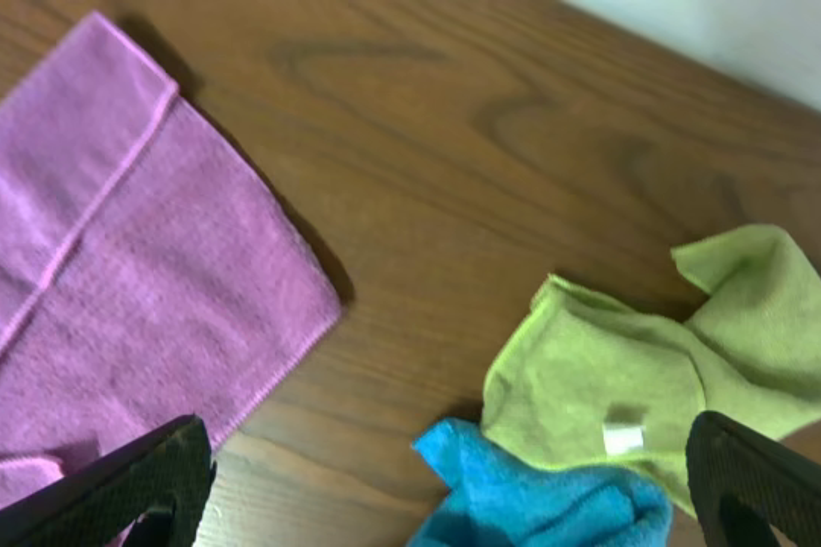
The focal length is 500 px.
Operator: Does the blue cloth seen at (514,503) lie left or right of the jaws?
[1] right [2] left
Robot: 1
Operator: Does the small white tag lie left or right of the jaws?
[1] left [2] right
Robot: 2
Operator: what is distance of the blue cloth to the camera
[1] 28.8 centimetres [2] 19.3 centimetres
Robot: 1
